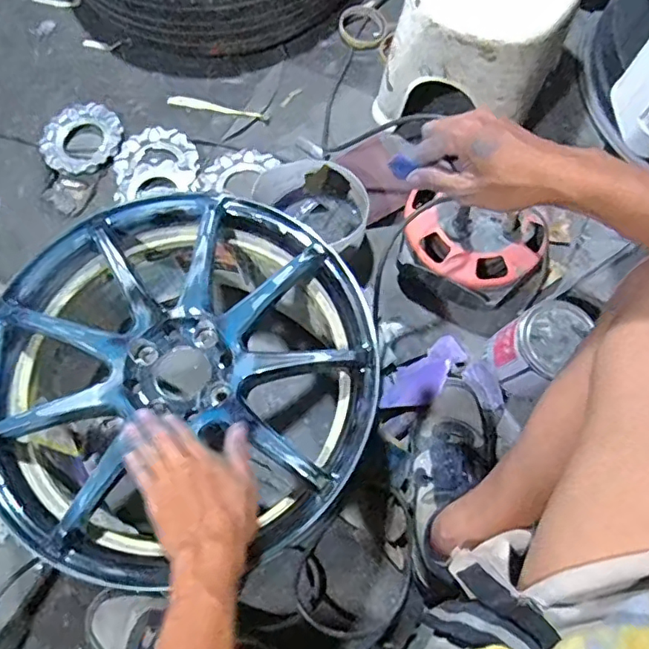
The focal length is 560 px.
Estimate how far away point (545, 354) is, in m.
0.71
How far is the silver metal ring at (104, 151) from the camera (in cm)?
95.0
